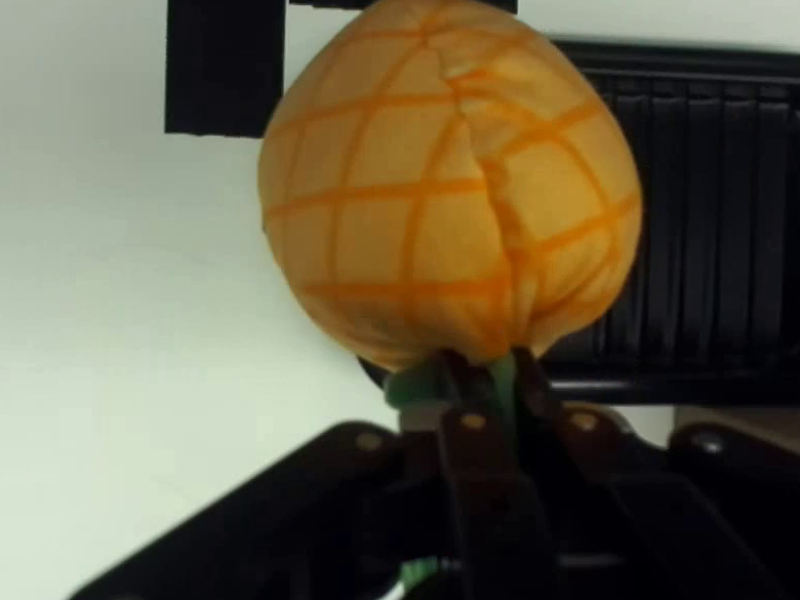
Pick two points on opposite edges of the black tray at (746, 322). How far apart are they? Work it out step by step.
Real size ≈ 14.8 cm
Edges: (718, 402), (736, 52)
Apparent size = √((736 − 718)² + (402 − 52)²) = 350 px
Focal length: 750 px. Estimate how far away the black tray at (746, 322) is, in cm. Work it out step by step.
Distance = focal length × real size / apparent size = 750 × 14.8 / 350 = 31.7 cm
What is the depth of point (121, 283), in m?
0.32
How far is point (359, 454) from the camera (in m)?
0.12
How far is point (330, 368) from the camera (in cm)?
33.3
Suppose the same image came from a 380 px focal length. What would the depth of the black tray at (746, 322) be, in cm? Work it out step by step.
Distance = focal length × real size / apparent size = 380 × 14.8 / 350 = 16.1 cm
